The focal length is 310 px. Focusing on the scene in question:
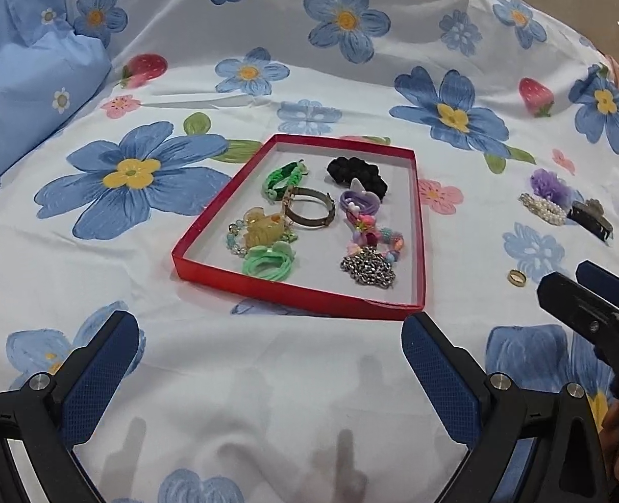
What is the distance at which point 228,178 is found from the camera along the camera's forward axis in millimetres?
386

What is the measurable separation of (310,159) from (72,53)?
563 millimetres

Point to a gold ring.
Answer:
(516, 278)

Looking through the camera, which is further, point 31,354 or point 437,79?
point 437,79

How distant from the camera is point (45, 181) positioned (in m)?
0.33

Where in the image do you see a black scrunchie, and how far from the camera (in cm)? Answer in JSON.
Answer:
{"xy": [356, 175], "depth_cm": 38.2}

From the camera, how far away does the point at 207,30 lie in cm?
49.8

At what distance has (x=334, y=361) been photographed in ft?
0.59

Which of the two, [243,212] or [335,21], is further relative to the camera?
[335,21]

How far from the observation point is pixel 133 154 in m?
0.40

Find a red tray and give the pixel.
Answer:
(414, 216)

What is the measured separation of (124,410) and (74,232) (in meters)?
0.23

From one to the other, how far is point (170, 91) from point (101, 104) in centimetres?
14.8

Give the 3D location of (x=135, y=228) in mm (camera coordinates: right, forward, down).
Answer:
(-182, 294, -22)

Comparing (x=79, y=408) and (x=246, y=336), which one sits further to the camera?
(x=246, y=336)

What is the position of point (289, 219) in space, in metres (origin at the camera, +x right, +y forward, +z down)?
(-0.021, 0.336, -0.034)

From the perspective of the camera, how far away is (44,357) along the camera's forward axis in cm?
15.7

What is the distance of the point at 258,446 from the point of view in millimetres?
142

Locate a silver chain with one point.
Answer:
(369, 267)

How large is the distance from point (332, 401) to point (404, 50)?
2.148ft

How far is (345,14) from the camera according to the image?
1.622ft
